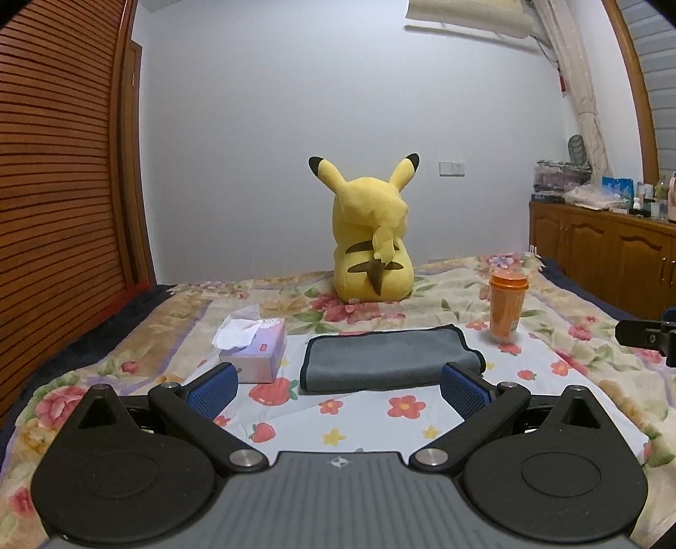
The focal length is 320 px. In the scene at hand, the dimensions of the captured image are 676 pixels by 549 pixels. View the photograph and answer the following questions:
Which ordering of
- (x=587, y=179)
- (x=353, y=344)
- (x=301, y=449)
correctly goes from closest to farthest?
(x=301, y=449)
(x=353, y=344)
(x=587, y=179)

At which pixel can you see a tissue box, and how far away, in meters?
(253,352), 0.486 meters

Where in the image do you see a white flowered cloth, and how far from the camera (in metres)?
(372,417), 0.403 metres

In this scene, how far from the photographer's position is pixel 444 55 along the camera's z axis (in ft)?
4.93

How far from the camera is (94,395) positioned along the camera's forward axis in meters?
0.07

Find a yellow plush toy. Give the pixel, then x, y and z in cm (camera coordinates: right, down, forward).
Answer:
(372, 245), at (8.4, -12.9, 84.8)

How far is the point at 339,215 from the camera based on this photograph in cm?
86.6

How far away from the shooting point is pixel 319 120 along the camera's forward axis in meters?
1.63

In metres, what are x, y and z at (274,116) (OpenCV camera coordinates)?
(-0.392, -1.027, 1.606)

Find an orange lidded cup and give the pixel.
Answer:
(507, 308)

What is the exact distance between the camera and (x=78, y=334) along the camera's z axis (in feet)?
1.92

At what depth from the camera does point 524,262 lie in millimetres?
1078

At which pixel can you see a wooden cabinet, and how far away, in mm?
(604, 257), 1156 mm

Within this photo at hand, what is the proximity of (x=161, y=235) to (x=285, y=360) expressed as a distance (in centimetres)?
168.5

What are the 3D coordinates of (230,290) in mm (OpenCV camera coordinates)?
(-381, -6, 1033)

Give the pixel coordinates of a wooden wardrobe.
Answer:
(55, 210)

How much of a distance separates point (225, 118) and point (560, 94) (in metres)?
2.32

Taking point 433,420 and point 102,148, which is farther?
point 102,148

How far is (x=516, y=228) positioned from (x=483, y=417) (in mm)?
2162

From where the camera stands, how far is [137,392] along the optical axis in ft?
1.48

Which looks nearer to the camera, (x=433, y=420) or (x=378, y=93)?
(x=433, y=420)

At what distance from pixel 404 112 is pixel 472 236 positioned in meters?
0.89

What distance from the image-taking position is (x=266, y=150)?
5.471 feet
